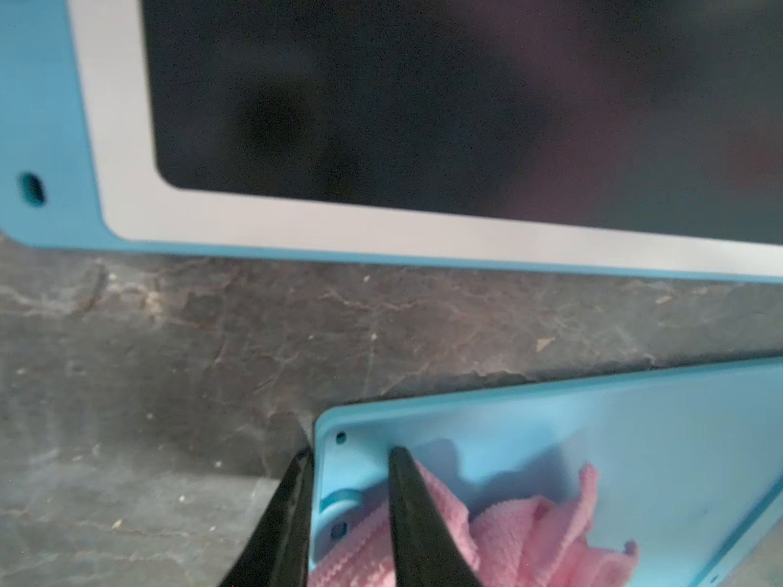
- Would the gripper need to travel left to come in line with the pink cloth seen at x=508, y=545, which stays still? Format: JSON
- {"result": false}
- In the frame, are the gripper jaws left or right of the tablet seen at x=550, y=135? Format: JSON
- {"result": "left"}
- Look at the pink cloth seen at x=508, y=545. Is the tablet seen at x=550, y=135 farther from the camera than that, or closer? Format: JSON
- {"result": "closer"}
